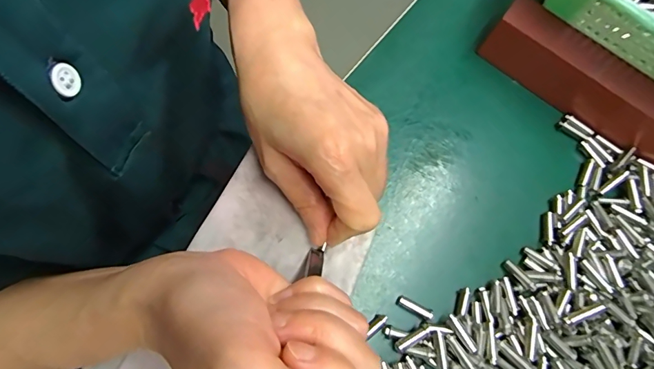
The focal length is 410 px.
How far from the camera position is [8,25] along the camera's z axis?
11.4 cm

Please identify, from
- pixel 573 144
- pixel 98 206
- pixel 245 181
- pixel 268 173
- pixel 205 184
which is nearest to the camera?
pixel 98 206

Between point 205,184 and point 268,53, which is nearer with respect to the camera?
point 268,53

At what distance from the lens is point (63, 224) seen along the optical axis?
0.563 ft

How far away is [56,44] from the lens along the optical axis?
12.8 cm

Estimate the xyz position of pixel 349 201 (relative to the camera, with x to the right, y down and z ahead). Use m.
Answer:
(0.010, 0.008, 0.190)

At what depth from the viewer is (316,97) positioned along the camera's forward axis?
7.76 inches

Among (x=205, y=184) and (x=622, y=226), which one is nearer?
(x=622, y=226)

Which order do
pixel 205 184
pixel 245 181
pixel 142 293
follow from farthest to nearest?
1. pixel 205 184
2. pixel 245 181
3. pixel 142 293

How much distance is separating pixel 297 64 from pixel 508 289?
172 mm

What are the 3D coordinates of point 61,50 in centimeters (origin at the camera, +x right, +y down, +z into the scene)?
(-8.5, -4.3, 13.0)

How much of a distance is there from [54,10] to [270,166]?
0.368ft

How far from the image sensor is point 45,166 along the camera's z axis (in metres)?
0.141

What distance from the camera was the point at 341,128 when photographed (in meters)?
0.191

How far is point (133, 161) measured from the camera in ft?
0.621

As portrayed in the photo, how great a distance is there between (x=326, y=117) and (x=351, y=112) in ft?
0.049

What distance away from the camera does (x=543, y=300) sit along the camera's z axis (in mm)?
228

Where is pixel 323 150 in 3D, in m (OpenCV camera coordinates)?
(-0.001, -0.015, 0.184)

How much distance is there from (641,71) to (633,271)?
124 mm

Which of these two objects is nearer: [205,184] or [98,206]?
[98,206]

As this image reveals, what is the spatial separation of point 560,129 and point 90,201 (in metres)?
0.284

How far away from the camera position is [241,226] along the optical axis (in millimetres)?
230

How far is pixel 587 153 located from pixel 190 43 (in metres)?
0.255
